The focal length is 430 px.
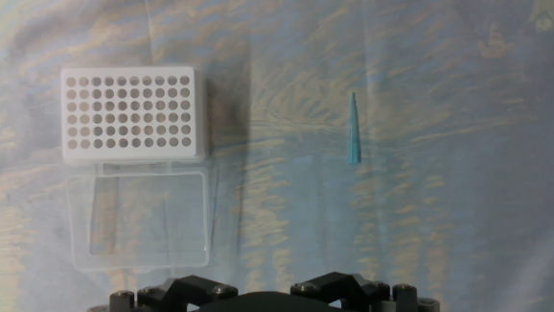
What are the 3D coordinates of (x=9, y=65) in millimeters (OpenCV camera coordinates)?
(-252, -85, 407)

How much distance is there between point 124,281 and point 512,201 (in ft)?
1.250

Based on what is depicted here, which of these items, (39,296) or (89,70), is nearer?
(89,70)

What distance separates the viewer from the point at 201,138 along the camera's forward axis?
0.371 m

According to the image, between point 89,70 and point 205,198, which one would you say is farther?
point 205,198

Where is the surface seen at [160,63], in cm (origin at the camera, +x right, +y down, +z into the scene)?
(-11.1, -8.8, 41.4)

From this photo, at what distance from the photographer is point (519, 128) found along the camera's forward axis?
424 millimetres

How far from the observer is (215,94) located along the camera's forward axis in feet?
1.363

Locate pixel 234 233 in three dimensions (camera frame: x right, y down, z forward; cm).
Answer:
(-4.1, 7.5, 41.6)

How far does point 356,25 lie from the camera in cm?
42.0

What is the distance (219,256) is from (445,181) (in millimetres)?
229

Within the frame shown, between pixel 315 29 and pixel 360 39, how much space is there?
4.5 centimetres

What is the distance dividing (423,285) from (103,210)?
31.5cm

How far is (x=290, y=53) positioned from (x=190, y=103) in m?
0.117

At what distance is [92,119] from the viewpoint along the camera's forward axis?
14.09 inches

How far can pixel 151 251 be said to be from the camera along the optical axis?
0.413m

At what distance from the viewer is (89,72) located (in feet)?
1.176

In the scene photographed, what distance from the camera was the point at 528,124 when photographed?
424 millimetres

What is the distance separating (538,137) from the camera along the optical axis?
0.424 m

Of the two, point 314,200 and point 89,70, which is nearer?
point 89,70

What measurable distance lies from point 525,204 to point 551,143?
6.4cm
